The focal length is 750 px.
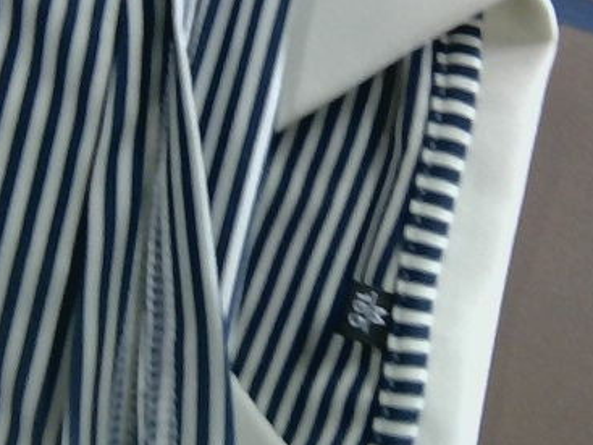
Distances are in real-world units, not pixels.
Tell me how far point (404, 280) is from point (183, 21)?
0.270ft

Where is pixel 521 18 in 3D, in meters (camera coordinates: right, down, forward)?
(0.057, -0.052, 0.194)

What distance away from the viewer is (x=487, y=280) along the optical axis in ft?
0.633

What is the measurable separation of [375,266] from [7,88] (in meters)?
0.099

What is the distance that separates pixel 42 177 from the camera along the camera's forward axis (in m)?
0.176

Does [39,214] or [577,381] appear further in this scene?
[577,381]

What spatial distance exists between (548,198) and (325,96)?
2.82 inches

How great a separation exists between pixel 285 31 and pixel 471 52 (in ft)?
0.157

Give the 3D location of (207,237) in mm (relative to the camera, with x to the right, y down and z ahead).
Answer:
(-20, 3, 167)

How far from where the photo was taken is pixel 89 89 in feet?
0.583

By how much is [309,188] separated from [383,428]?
0.062 m

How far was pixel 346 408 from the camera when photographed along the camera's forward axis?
0.603 ft

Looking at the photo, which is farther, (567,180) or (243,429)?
(567,180)

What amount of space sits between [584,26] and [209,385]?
5.74 inches

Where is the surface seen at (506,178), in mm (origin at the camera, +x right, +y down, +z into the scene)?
(54, -11, 195)

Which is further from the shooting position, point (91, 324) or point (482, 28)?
point (482, 28)

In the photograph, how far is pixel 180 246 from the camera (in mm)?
170

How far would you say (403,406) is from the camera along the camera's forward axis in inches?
7.13

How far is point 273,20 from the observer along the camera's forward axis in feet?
0.604

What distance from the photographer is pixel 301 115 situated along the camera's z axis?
187 millimetres

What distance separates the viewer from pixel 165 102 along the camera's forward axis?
0.177m
